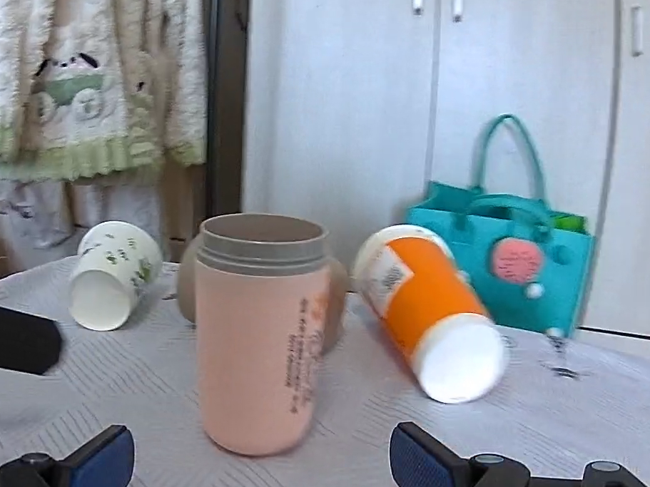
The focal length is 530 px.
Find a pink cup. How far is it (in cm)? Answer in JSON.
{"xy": [262, 269], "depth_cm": 22.2}
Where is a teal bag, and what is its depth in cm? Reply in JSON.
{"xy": [524, 256], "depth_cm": 71.6}
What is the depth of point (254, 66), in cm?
94.4
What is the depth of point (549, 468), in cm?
26.2
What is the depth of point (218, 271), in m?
0.231
